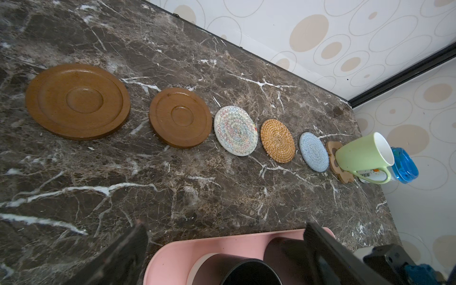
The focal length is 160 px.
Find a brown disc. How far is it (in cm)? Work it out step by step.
Position in the image: (179, 114)
Opposite edges: (166, 89), (194, 146)
Apparent size = sqrt((194 - 166)^2 + (146 - 89)^2) = 64 px
True size ≈ 11.0 cm
Distance = focal length * true size / apparent size = 160 * 11.0 / 64 = 27.5 cm
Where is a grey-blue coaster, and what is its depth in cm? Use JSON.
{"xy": [312, 149], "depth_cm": 43.5}
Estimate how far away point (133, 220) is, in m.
0.210
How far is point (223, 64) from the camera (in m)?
0.395
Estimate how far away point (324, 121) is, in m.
0.528
